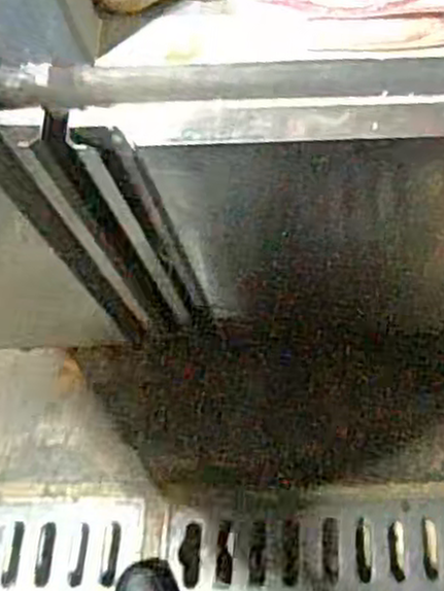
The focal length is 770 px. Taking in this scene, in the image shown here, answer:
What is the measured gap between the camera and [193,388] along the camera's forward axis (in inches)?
58.30

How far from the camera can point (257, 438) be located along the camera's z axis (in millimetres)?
1484

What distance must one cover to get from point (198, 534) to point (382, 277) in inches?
22.54

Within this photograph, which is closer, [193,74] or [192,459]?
[193,74]

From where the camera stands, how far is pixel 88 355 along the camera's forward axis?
1.52 metres

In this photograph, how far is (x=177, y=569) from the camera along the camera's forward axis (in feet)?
4.67

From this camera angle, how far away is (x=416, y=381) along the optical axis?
1.48 metres

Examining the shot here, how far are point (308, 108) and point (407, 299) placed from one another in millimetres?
829

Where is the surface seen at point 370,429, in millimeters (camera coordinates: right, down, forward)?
(281, 248, 1475)

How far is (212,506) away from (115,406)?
0.25 m

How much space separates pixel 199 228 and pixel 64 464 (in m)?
0.49

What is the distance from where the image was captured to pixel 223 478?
146.1 cm

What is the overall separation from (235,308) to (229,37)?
0.87m

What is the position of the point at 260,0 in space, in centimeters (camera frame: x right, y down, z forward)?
(3.1, -25.2, 63.6)

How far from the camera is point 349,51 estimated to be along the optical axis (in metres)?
0.67

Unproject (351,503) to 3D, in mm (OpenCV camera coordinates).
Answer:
(238, 370, 1444)

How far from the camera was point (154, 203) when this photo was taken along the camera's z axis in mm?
909

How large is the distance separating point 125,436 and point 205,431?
0.14 m

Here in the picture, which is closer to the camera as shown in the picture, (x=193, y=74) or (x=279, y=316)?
(x=193, y=74)

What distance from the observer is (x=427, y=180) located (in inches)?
57.95

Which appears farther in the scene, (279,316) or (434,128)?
(279,316)
